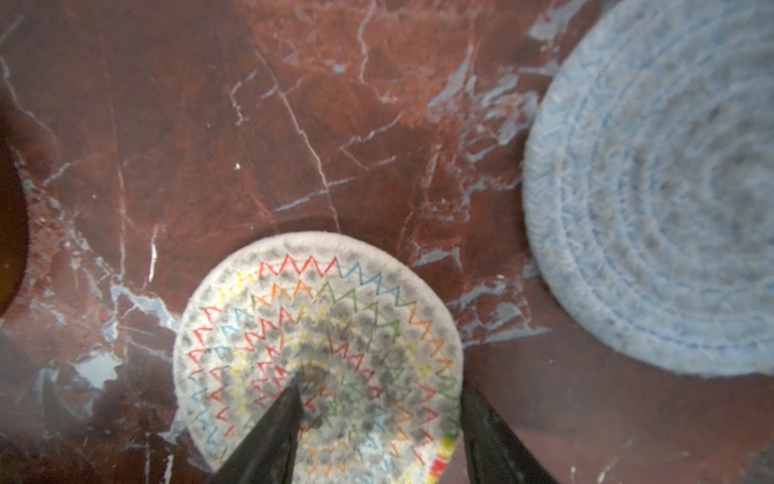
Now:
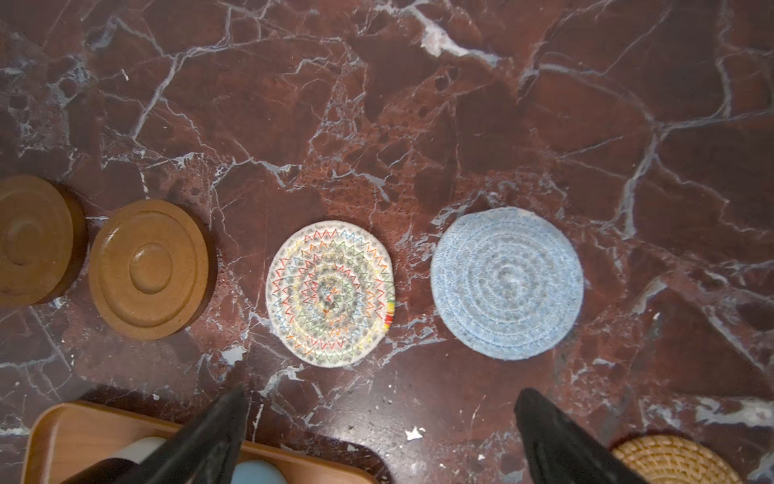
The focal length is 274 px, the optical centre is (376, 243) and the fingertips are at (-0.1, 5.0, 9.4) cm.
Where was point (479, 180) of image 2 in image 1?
out of view
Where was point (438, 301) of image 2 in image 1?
[544, 243]
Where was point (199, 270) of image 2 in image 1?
out of view
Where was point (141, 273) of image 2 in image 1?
out of view
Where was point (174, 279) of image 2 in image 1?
out of view
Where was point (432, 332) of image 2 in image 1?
[518, 316]
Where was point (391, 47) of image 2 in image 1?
out of view
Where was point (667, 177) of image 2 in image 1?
out of view
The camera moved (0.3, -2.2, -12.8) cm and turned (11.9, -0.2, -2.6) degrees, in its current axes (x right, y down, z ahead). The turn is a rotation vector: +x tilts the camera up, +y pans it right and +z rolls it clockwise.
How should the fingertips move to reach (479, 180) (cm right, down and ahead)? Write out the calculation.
Same point in image 1: out of view, so can't triangulate
Depth by eye ≈ 21.4 cm
Right of the camera ≈ 8.1 cm
Down from the camera ≈ -4.7 cm
Offset = (right, down, depth) − fingertips = (8.1, -4.7, 21.4) − (-0.1, 5.0, 9.4) = (8.2, -9.7, 12.0) cm
Between the fingers? no
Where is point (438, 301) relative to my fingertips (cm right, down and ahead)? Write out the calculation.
Same point in image 1: (544, 243)
Lens distortion: small
With the camera's turn undone = (544, 243) rotated by (-11.9, 0.2, 2.6) degrees = (548, 309)
Shift in x = 548 − 438 = 110 px
Pixels from centre = 548 − 376 = 172 px
Depth = (focal length × move right − pixels from centre × move ahead) / shift = (274 × 0.3 − 172 × (-12.8)) / 110 = (82.2 − (-2201.6)) / 110 = 2283.8 / 110 = 20.8 cm
Right of the camera ≈ 4.7 cm
Down from the camera ≈ 4.1 cm
Offset = (right, down, depth) − fingertips = (4.7, 4.1, 20.8) − (-0.1, 5.0, 9.4) = (4.8, -0.9, 11.4) cm
Between the fingers? no
